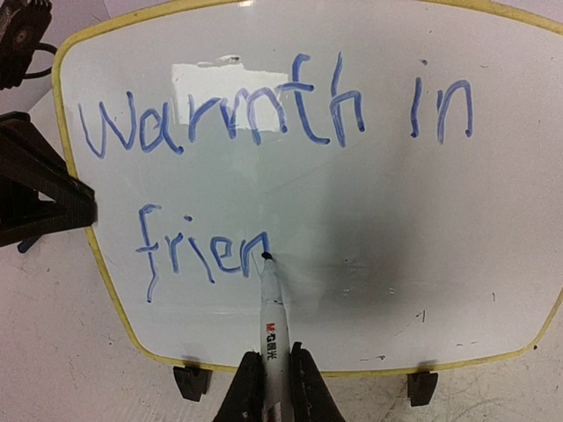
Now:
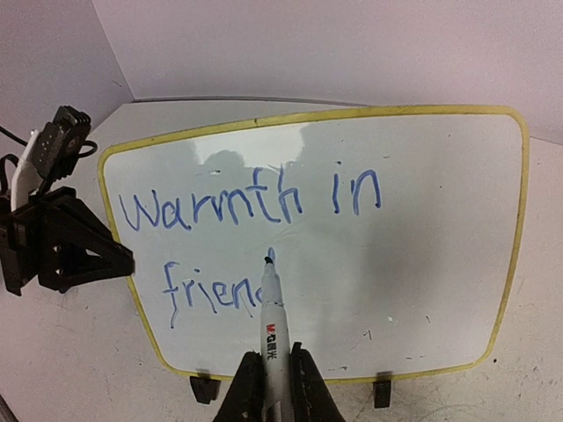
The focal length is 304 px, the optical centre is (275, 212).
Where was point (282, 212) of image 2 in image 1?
[334, 128]
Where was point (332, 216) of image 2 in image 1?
[406, 141]
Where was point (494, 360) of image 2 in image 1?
[535, 347]
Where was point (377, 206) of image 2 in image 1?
[468, 134]
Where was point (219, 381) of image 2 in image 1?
[211, 372]
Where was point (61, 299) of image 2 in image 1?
[21, 259]
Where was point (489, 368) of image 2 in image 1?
[529, 356]
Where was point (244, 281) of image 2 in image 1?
[261, 237]
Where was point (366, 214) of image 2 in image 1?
[452, 144]
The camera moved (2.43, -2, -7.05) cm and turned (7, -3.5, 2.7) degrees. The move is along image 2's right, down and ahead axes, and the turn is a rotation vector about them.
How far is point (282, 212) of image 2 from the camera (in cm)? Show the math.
In image 1: (334, 128)
Lens distortion: small
Without the rotation = (334, 128) rotated by (-7, 3.5, -2.7) degrees = (349, 163)
Disparity in x = 349 - 282 = 67 px
Pixels from centre = 349 - 275 = 74 px
Depth = (focal length * move right - pixels from centre * move ahead) / disparity = (304 * 2.43 - 74 * (-7.05)) / 67 = (738.72 - (-521.7)) / 67 = 1260.42 / 67 = 18.8 cm
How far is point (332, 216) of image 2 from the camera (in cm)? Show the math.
In image 1: (406, 141)
Lens distortion: too large to triangulate
Depth ~ 18.2 cm
